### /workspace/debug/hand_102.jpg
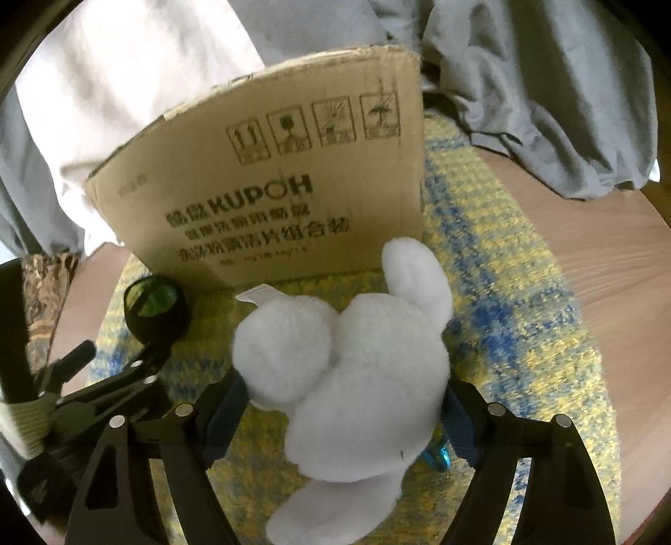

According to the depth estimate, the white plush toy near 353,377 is 8.2 cm from the camera.
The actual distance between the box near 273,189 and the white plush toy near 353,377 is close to 10.8 cm.
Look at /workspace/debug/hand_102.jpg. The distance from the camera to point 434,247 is 20.5 cm.
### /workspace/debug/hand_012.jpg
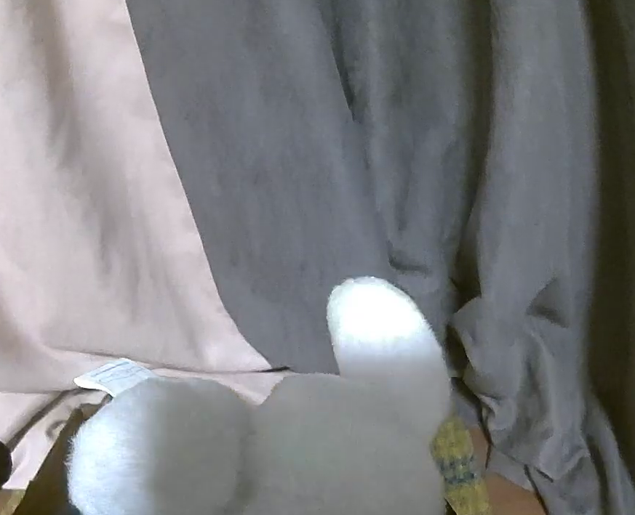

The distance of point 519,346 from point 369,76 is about 28.9 cm.
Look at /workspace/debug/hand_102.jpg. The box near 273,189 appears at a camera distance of 13.4 cm.
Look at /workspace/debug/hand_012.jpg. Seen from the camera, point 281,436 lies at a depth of 8.6 cm.
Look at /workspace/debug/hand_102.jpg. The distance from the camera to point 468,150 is 29.2 cm.
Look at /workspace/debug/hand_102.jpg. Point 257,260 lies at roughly 18.8 cm from the camera.
